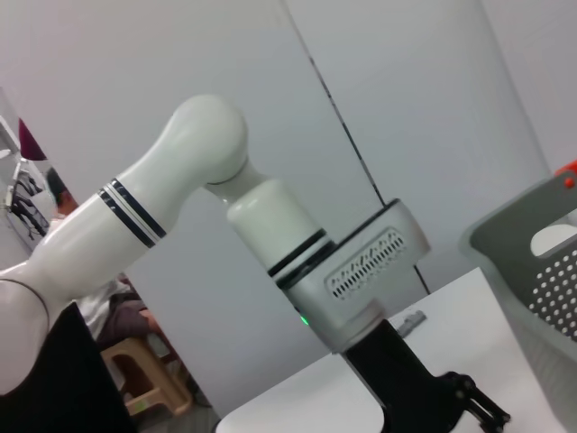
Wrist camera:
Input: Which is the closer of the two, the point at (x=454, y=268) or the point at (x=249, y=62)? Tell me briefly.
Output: That would be the point at (x=249, y=62).
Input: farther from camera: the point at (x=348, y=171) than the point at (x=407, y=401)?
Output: Yes.
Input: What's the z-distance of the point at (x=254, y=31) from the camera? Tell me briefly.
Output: 29 in, roughly.
